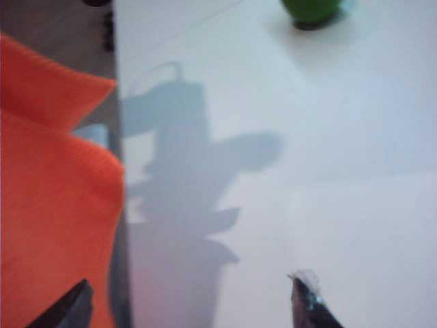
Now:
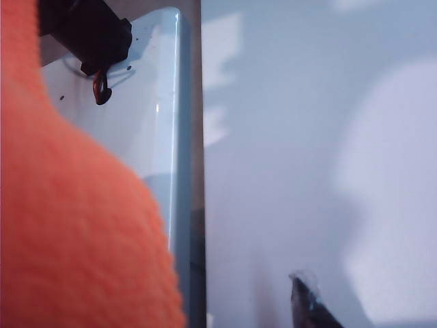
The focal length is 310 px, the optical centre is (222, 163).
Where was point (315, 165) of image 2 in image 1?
[191, 229]
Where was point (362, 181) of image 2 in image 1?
[215, 235]
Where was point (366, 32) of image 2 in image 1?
[218, 147]
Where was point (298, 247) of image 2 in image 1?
[181, 281]
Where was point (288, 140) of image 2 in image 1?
[176, 215]
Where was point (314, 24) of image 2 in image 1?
[191, 142]
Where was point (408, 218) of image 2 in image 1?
[237, 252]
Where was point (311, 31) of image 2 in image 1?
[189, 146]
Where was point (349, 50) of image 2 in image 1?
[210, 158]
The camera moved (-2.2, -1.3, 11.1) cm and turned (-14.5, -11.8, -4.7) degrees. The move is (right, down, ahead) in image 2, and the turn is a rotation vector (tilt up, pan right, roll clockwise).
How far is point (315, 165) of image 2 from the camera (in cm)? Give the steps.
Match in image 1: (191, 229)
Lens distortion: small
With the camera's turn undone = (191, 229) rotated by (14.5, 11.8, 4.7) degrees = (253, 149)
Parallax in x = 253 − 315 = -62 px
Pixels from centre = 253 − 222 = 31 px
Depth = (focal length × move right − pixels from centre × move ahead) ÷ parallax = (310 × (-2.2) − 31 × 11.1) ÷ (-62) = (-682 − 344.1) ÷ (-62) = -1026.1 ÷ (-62) = 16.5 cm
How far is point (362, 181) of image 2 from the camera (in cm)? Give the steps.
Match in image 1: (215, 235)
Lens distortion: small
With the camera's turn undone = (215, 235) rotated by (14.5, 11.8, 4.7) degrees = (276, 157)
Parallax in x = 276 − 362 = -86 px
Pixels from centre = 276 − 222 = 54 px
Depth = (focal length × move right − pixels from centre × move ahead) ÷ parallax = (310 × (-2.2) − 54 × 11.1) ÷ (-86) = (-682 − 599.4) ÷ (-86) = -1281.4 ÷ (-86) = 14.9 cm
